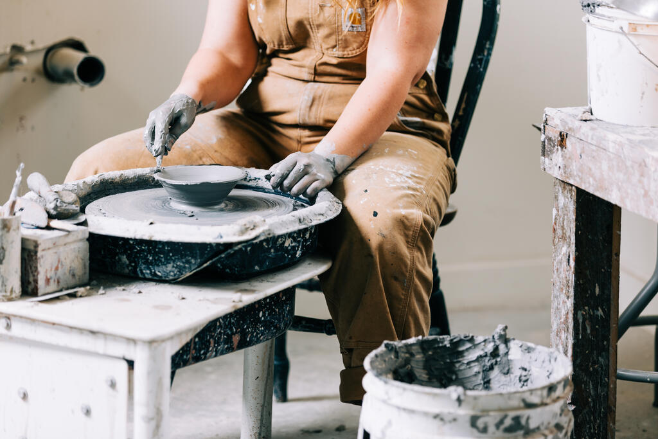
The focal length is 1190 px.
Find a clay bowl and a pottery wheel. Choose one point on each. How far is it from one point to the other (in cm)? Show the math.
Clay bowl: pixel (199, 183), depth ≈ 161.0 cm
Pottery wheel: pixel (187, 213), depth ≈ 162.4 cm
Difference across the image ≈ 4.5 cm
Depth difference = 162.4 − 161.0 = 1.4 cm
Distance = √(difference across the image² + depth difference²) = √(4.5² + 1.4²) = 4.7 cm
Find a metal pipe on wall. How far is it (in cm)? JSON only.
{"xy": [73, 66], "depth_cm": 222.3}
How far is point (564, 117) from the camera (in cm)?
166.1
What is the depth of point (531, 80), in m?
2.68
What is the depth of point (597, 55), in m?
1.59
